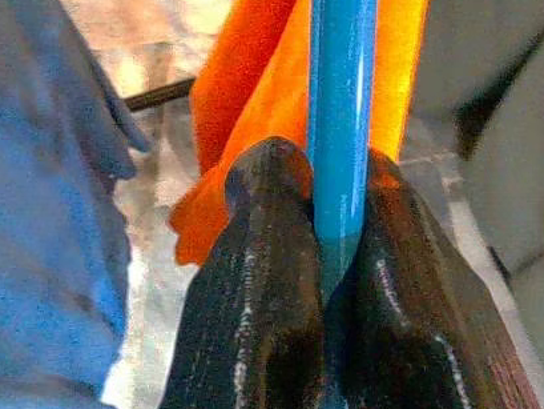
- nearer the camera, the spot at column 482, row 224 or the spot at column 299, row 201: spot at column 299, row 201
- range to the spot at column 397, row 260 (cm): 7
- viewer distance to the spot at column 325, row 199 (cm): 7
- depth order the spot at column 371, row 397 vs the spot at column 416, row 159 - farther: spot at column 416, row 159
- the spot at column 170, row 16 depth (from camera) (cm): 98
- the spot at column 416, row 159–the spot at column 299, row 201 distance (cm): 88
